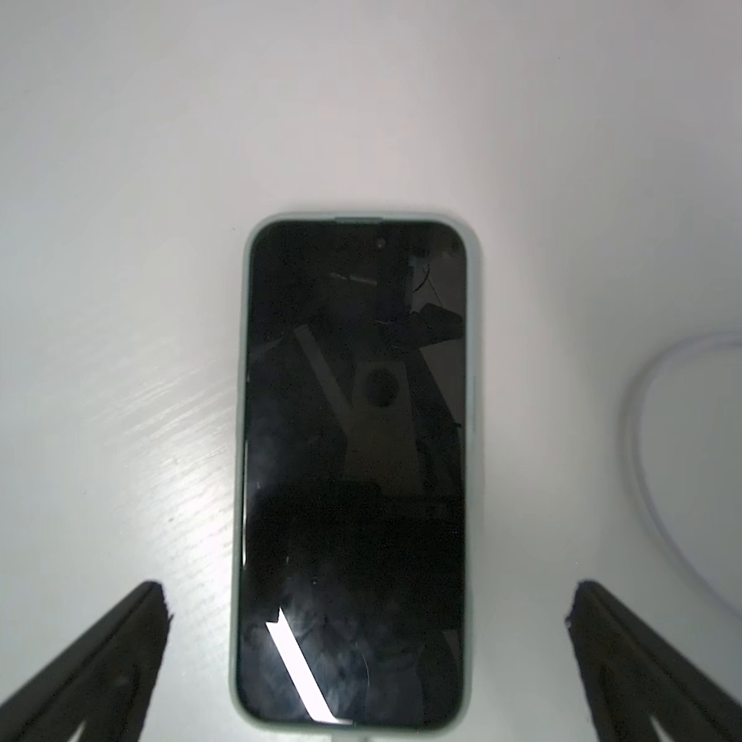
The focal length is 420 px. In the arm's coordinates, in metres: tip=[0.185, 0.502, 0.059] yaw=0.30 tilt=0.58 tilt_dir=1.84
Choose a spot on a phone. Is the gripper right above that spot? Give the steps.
Phone: pixel (357, 474)
Spot straight below the gripper: (368, 557)
Gap right in the picture ≈ -0.004 m
Gap up in the picture ≈ 0.024 m
Picture right, in the arm's axes = (cos(yaw), sin(yaw)) = (cos(0.30), sin(0.30)) = (0.955, 0.296)
Picture up, in the arm's axes = (-sin(yaw), cos(yaw)) = (-0.296, 0.955)
Move = gap right × picture right + gap up × picture up = -0.004 × (0.955, 0.296) + 0.024 × (-0.296, 0.955) = (-0.011, 0.022) m
Goal = tip + move = (0.185, 0.502) + (-0.011, 0.022) = (0.174, 0.524) m
Distance to move = √((-0.011)² + 0.022²) = 0.025 m
Lined up (within 0.02 m)? 0.025 ≥ 0.02, so no
